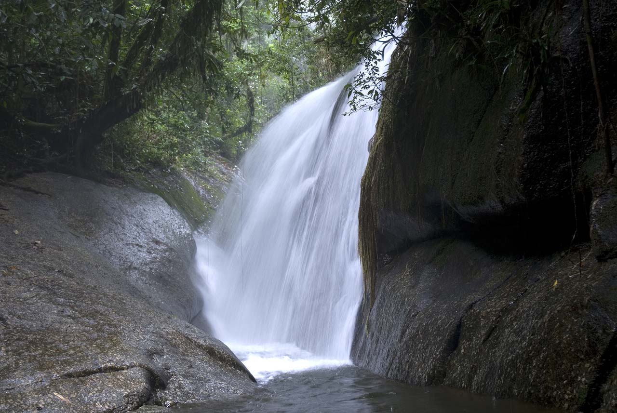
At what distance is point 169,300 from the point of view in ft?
27.0

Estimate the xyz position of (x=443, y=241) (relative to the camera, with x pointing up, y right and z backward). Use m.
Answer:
(-0.40, 1.56, -6.15)

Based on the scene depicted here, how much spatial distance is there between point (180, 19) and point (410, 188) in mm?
5209

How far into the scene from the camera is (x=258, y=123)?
683 inches

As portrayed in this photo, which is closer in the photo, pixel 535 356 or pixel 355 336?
pixel 535 356

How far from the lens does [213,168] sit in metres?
16.2

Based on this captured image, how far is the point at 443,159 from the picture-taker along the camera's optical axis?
222 inches

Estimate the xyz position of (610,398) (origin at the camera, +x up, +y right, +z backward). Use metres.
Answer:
(-1.10, 1.72, -3.04)

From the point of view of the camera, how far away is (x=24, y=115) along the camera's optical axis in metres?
9.96

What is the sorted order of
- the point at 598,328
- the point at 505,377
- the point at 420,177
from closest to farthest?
the point at 598,328, the point at 505,377, the point at 420,177

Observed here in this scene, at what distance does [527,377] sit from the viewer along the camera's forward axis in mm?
3719

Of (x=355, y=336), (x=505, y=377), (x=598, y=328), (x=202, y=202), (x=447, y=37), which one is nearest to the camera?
(x=598, y=328)

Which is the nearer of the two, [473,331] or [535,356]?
[535,356]

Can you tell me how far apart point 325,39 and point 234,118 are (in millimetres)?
6846

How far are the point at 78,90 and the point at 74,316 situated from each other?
5622mm

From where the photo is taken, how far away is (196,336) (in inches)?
224

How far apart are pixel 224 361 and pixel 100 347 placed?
1.37 metres

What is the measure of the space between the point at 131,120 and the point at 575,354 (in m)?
9.79

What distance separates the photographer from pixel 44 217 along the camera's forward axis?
7.80 metres

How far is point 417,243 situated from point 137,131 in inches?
302

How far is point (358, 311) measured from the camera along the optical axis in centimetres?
779

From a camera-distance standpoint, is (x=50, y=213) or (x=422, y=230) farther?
(x=50, y=213)

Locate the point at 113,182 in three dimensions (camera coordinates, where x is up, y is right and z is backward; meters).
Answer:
(0.47, -3.87, -10.55)
